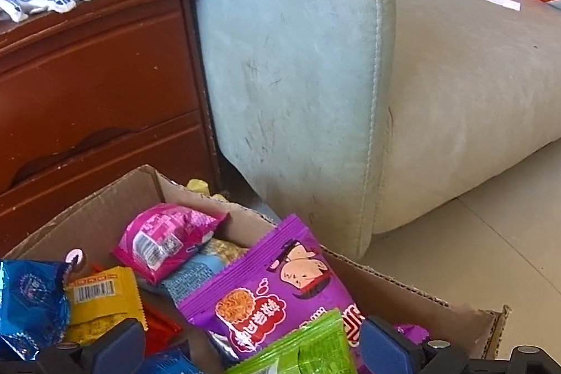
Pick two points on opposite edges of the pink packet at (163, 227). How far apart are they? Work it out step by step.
Actual size ~ 5.0 cm
Endpoints: (147, 209), (191, 257)
Apparent size = sqrt((191 - 147)**2 + (257 - 209)**2) = 65 px
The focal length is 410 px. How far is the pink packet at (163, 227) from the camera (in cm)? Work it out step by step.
Depth = focal length * actual size / apparent size = 410 * 5.0 / 65 = 31.5 cm
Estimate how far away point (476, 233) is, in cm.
73.6
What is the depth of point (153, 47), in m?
0.524
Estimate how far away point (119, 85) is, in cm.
53.2
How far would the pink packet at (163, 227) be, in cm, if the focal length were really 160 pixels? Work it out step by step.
Depth = focal length * actual size / apparent size = 160 * 5.0 / 65 = 12.3 cm
